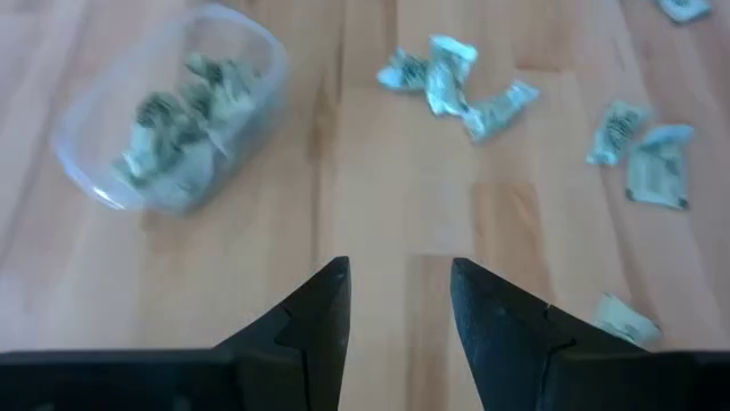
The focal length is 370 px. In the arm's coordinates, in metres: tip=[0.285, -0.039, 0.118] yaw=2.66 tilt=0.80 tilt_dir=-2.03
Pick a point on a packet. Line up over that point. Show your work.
Packet: pixel (657, 164)
Going straight down, the gripper lands at: (392, 329)
Offset right in the picture ≈ 0.174 m
Offset up in the picture ≈ 0.097 m
Picture right, in the arm's axes = (cos(yaw), sin(yaw)) = (cos(2.66), sin(2.66)) = (-0.886, 0.463)
Picture up, in the arm's axes = (-sin(yaw), cos(yaw)) = (-0.463, -0.886)
Move = offset right × picture right + offset up × picture up = 0.174 × (-0.886, 0.463) + 0.097 × (-0.463, -0.886) = (-0.199, -0.005) m
Target = tip + move = (0.285, -0.039) + (-0.199, -0.005) = (0.086, -0.044) m
Length of the move = √((-0.199)² + (-0.005)²) = 0.199 m
Lined up to begin with (within 0.02 m)? 0.199 ≥ 0.02, so no
